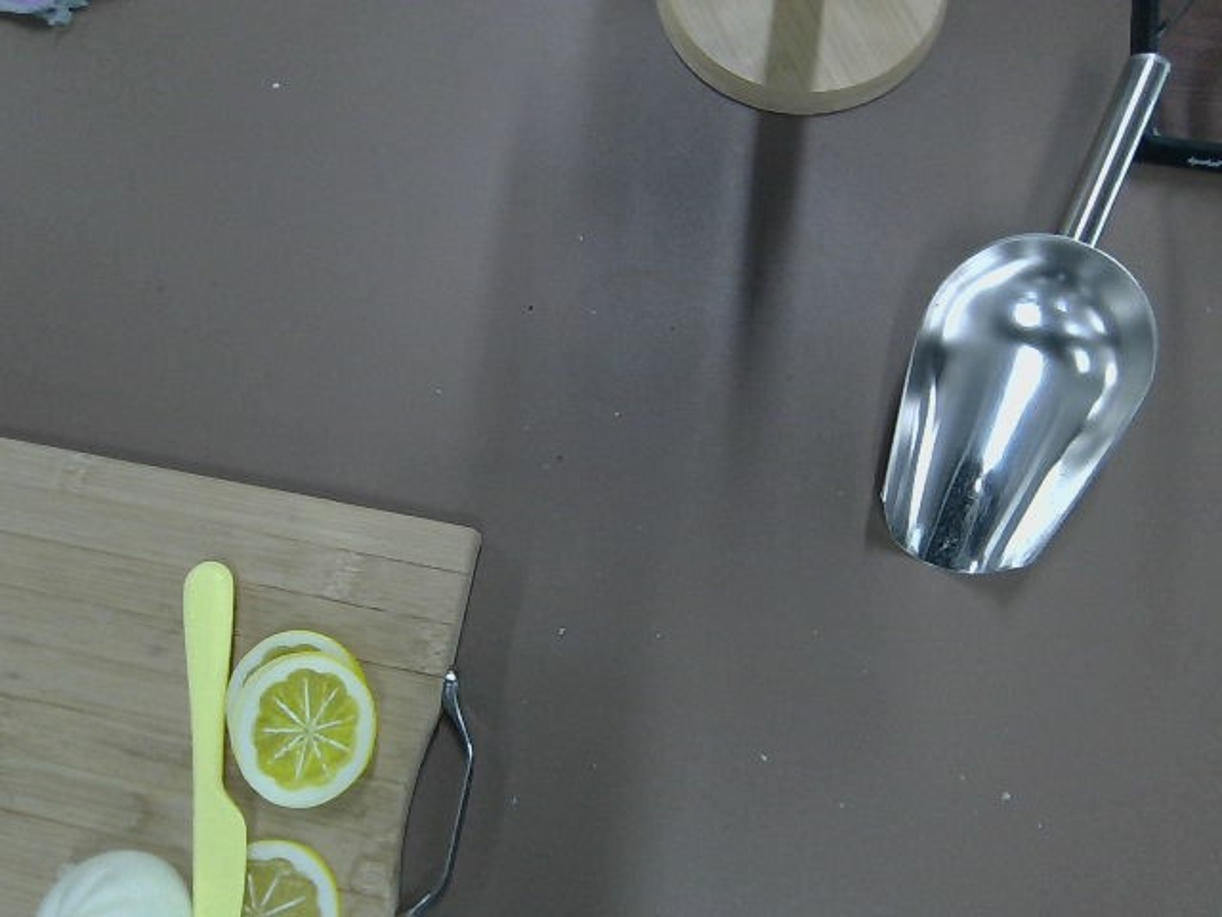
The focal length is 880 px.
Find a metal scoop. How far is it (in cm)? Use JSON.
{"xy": [1022, 423], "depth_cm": 38.2}
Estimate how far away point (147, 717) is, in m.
0.38
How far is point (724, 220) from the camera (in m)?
0.44
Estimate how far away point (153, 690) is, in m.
0.38
